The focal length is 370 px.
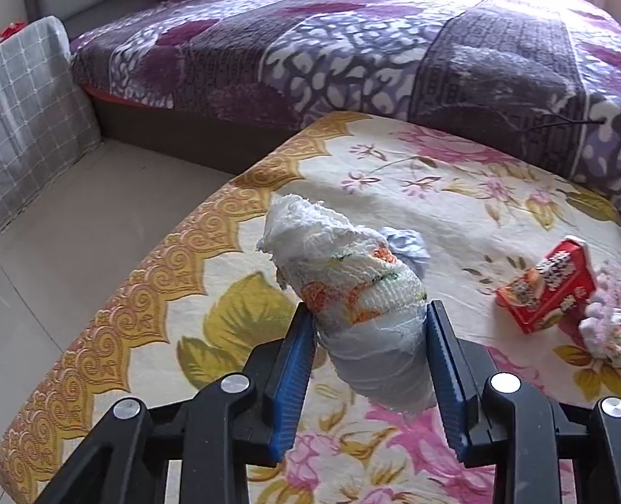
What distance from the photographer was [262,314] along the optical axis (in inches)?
12.96

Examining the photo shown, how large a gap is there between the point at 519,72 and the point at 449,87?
11.2 cm

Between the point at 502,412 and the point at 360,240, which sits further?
the point at 360,240

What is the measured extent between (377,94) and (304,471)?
510mm

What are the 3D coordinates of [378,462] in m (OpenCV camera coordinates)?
(0.043, 0.153, 0.235)

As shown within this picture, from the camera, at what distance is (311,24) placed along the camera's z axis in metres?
0.630

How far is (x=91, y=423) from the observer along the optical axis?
26.7cm

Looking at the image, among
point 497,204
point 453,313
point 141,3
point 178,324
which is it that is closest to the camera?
point 453,313

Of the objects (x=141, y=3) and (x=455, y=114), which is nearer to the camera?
(x=455, y=114)

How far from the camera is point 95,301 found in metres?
0.697

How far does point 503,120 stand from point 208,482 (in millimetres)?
536

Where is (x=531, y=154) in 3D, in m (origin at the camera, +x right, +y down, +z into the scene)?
(0.312, -0.136, 0.446)

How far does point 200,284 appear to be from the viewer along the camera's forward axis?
0.360 m

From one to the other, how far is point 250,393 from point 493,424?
0.171 feet

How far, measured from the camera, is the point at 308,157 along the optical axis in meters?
0.470

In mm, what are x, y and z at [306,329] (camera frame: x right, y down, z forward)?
(-1, 22, 104)

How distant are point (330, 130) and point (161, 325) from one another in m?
0.355

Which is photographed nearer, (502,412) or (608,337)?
(502,412)

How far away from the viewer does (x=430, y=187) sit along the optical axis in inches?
15.81

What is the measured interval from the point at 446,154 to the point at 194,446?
18.26 inches

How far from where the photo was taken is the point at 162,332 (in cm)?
32.6

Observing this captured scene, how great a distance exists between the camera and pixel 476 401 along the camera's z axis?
2.69 inches

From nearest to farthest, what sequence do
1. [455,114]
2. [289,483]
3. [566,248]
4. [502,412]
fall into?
[502,412] < [289,483] < [566,248] < [455,114]
